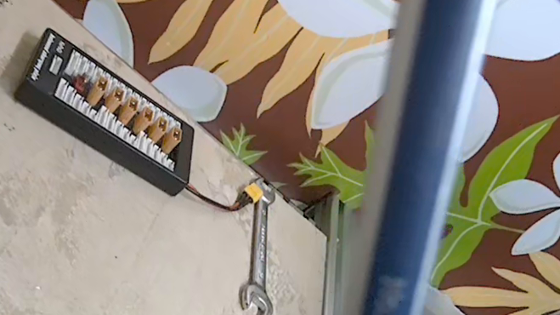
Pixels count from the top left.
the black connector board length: 13.8 centimeters
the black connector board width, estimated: 5.8 centimeters
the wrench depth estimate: 46.8 centimeters
